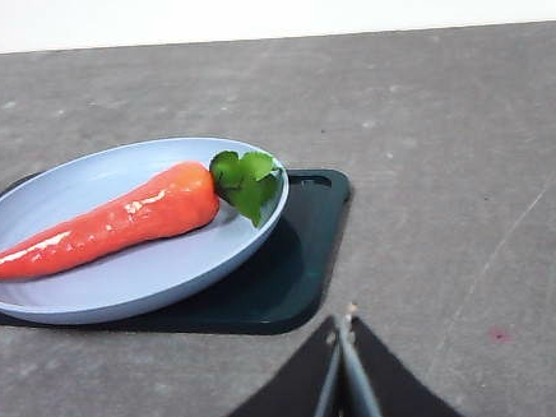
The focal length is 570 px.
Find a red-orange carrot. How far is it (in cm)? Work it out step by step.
Position in the image: (176, 202)
Edge pixels: (22, 277), (213, 183)
Apparent size = sqrt((213 - 22)^2 + (277 - 183)^2) = 213 px
Actual size ≈ 12.0 cm
Depth = focal length * actual size / apparent size = 570 * 12.0 / 213 = 32.1 cm
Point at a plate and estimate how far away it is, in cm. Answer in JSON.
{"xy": [143, 278], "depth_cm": 33.4}
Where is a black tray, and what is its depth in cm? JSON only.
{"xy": [273, 292], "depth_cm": 31.6}
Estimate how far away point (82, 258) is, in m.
0.339
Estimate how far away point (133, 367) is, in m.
0.289
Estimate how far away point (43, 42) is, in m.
0.794
